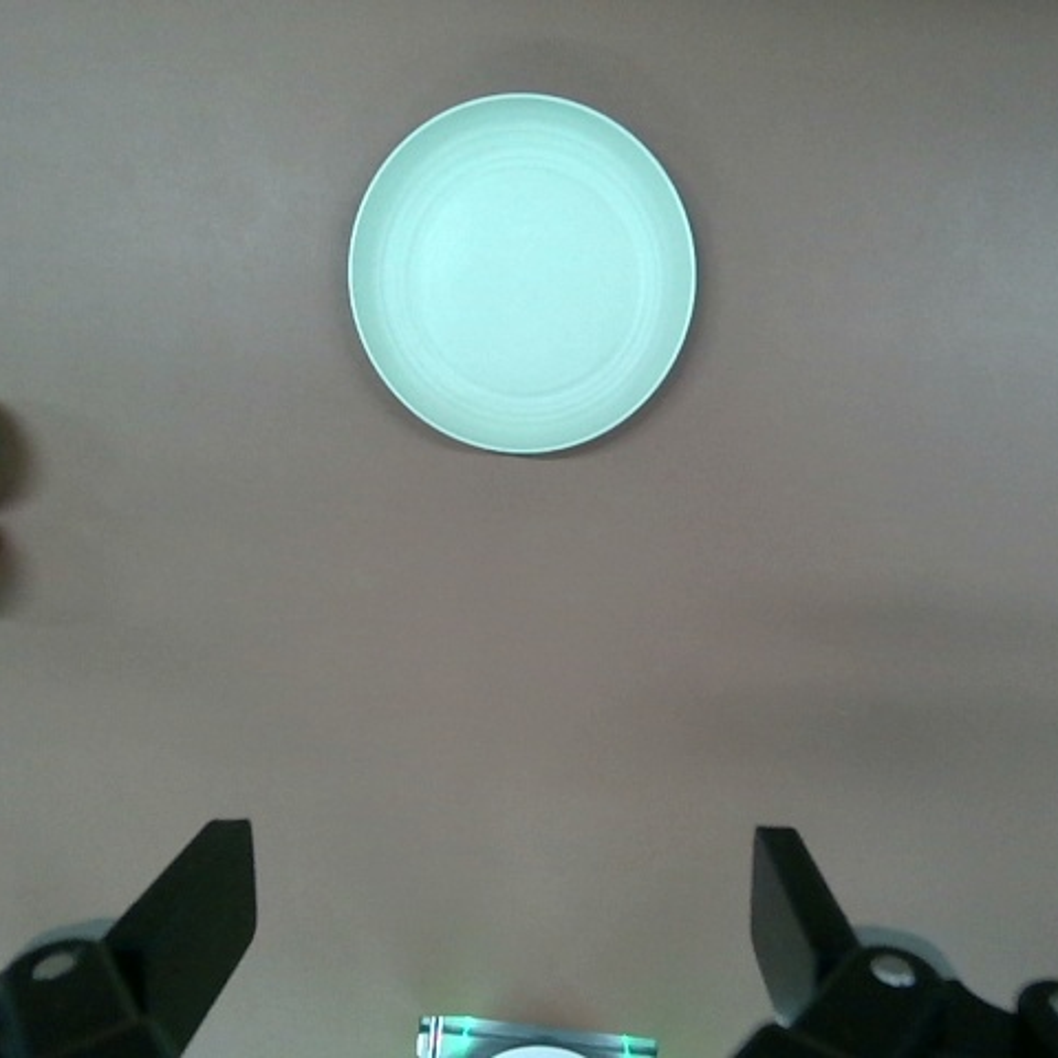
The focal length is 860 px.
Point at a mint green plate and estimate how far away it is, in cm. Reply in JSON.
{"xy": [521, 270], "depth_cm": 57.0}
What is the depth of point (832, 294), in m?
0.57
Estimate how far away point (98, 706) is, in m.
0.65
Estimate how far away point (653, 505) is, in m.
0.60
